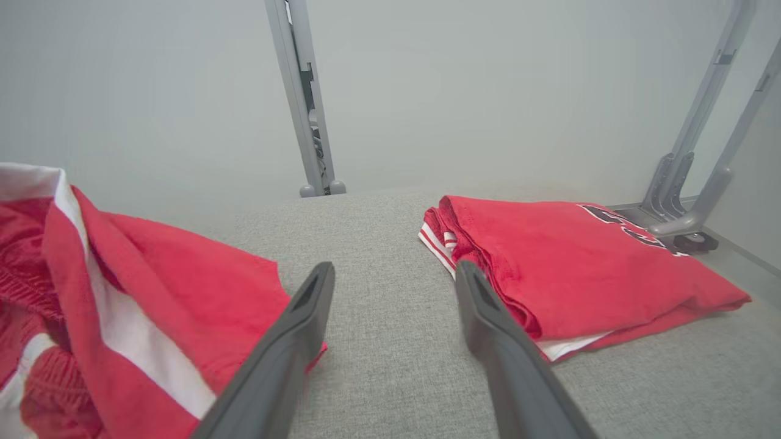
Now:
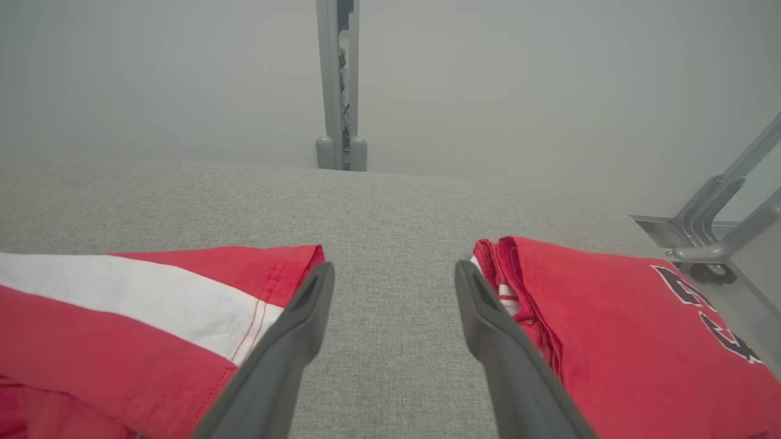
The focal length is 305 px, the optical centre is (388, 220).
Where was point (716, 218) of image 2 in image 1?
[682, 194]
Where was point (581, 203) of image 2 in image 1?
[525, 183]
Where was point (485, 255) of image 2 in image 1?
[432, 219]
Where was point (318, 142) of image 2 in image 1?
[302, 191]
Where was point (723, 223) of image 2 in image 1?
[690, 198]
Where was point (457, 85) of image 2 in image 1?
[412, 121]
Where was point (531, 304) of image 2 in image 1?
[467, 238]
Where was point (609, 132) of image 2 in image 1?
[555, 135]
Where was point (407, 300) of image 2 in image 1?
[373, 263]
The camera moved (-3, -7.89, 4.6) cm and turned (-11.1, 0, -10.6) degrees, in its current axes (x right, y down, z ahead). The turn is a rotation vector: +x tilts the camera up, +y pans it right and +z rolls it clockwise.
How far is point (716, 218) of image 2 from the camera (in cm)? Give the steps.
Match in image 1: (682, 194)
Lens distortion: too large to triangulate
Depth by eye: about 80.3 cm
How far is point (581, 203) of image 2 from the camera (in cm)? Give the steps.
Match in image 1: (525, 183)
Lens distortion: small
With the camera's turn undone = (525, 183) rotated by (11.1, 0, 10.6) degrees = (540, 149)
Disparity in y = 149 - 203 = -54 px
Pixels from centre = 149 - 220 = -71 px
Depth = (focal length * move down - pixels from centre * move ahead) / disparity = (305 * (-7.89) - (-71) * 4.6) / (-54) = (-2406.45 - (-326.6)) / (-54) = -2079.85 / (-54) = 38.5 cm
